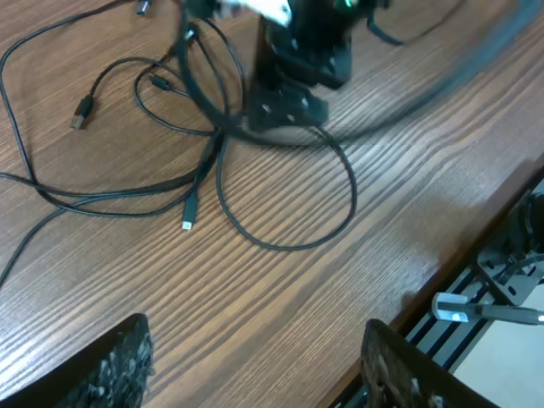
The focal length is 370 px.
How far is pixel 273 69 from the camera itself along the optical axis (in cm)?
25.7

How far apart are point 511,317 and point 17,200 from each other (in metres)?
0.47

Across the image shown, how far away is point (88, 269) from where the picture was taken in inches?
12.43

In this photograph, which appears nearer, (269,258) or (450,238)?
(269,258)

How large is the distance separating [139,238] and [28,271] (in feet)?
0.31

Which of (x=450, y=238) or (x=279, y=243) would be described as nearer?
(x=279, y=243)

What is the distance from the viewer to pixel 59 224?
318 mm

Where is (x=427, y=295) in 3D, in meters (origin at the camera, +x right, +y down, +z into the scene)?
(0.163, 0.096, 0.389)

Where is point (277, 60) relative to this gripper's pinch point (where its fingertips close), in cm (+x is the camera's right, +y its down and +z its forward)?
(0.7, -13.1, 15.3)

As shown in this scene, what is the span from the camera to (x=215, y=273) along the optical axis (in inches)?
13.44

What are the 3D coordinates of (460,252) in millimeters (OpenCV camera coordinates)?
(208, 53, 409)

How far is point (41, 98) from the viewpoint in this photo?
0.34m

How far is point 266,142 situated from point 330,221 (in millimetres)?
105

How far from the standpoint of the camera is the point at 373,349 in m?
0.09

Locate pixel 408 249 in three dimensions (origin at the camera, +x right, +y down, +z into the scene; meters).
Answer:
(0.145, 0.049, 0.394)

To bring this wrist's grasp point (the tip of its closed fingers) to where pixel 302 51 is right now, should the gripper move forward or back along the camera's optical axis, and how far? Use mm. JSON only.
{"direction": "forward", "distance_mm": 156}

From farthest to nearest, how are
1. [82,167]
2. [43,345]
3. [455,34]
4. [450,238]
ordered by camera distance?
1. [455,34]
2. [450,238]
3. [82,167]
4. [43,345]

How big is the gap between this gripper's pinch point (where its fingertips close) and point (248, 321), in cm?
25.6

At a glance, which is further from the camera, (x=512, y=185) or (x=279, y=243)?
(x=512, y=185)

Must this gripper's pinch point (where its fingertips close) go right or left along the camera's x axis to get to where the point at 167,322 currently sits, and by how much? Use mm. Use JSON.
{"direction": "left", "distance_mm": 89}

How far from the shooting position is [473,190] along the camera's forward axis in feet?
1.41

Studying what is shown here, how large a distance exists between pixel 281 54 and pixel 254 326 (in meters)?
0.23

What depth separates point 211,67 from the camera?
384 millimetres

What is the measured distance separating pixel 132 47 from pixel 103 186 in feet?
0.49

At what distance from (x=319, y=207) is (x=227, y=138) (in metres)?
0.12

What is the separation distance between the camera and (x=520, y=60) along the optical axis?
49.3 cm

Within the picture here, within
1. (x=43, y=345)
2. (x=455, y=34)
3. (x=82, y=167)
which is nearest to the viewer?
(x=43, y=345)
